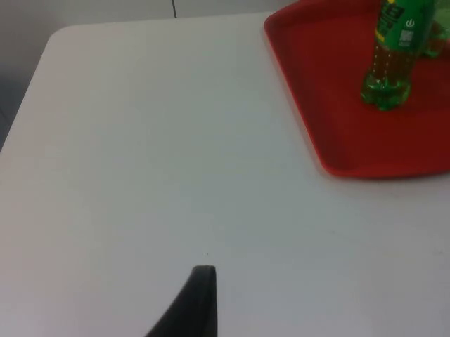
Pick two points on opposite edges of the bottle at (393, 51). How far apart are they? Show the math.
True size ~ 4.8 cm
Edges: (374, 47), (417, 57)
Apparent size = sqrt((417 - 374)**2 + (57 - 47)**2) = 44 px
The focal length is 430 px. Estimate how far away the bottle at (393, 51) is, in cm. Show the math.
Distance = focal length * true size / apparent size = 430 * 4.8 / 44 = 46.9 cm
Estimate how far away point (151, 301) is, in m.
0.412
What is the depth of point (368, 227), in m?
0.451
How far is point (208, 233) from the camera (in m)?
0.457
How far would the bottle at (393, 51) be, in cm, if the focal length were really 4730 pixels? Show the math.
Distance = focal length * true size / apparent size = 4730 * 4.8 / 44 = 516.0 cm
